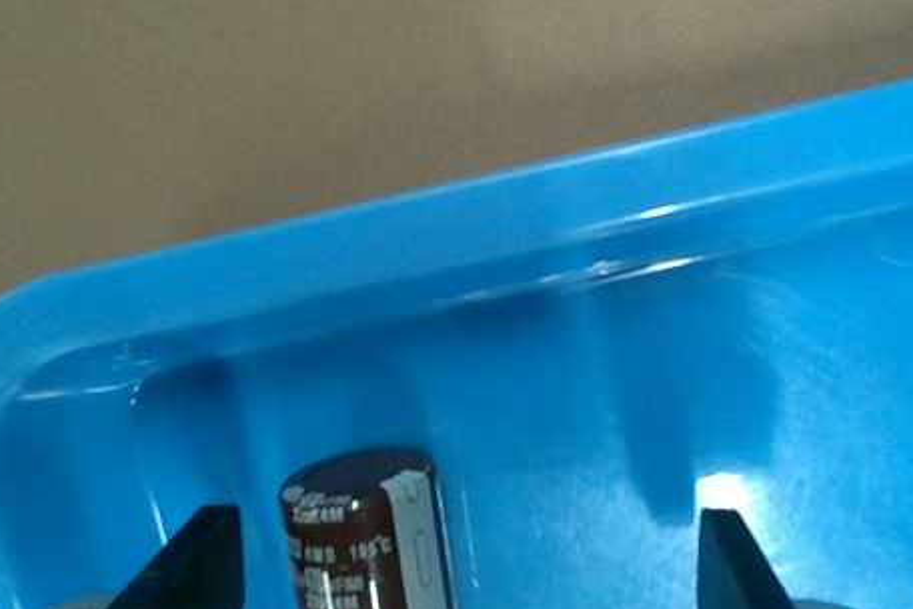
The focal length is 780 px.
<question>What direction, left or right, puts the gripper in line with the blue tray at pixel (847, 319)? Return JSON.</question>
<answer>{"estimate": "right"}</answer>
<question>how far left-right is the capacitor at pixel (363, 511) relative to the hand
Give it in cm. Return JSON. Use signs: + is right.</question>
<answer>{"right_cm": -1.7}</answer>
